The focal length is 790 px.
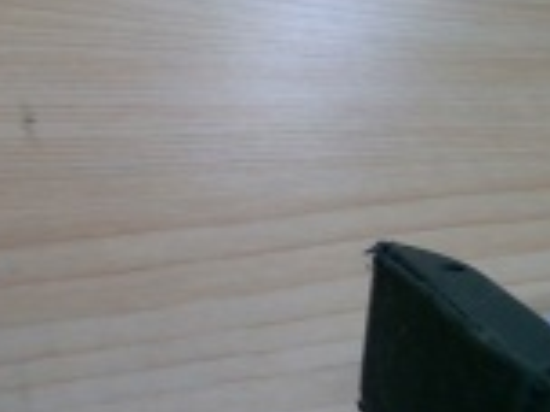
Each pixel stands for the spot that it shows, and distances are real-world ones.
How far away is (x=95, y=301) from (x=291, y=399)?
4.9 cm

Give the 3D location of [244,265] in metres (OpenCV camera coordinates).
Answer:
(-0.008, 0.015, 0.198)

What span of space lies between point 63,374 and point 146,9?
0.134m

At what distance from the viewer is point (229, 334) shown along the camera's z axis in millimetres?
184

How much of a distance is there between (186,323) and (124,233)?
0.028 m

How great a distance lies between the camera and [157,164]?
21.0 centimetres

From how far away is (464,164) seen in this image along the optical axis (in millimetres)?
248

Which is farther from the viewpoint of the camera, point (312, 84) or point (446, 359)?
point (312, 84)

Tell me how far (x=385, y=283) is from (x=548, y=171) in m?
0.168

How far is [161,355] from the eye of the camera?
0.174 metres

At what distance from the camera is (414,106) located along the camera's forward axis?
26.0cm

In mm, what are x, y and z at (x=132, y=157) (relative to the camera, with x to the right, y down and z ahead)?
(-38, -13, 210)

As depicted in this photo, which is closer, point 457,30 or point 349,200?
point 349,200

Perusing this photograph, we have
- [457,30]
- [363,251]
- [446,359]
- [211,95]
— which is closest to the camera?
[446,359]

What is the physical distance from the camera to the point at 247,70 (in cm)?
24.7

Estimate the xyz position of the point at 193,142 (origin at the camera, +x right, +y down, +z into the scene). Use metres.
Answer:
(-0.023, -0.018, 0.220)

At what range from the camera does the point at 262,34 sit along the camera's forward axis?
26.1cm

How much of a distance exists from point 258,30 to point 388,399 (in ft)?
0.587

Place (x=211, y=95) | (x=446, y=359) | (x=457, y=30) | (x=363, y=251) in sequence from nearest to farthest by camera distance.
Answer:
(x=446, y=359) → (x=363, y=251) → (x=211, y=95) → (x=457, y=30)

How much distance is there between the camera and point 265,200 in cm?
21.4

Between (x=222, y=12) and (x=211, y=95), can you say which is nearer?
(x=211, y=95)

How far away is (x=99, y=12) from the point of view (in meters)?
0.244

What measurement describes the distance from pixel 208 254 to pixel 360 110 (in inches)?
3.10
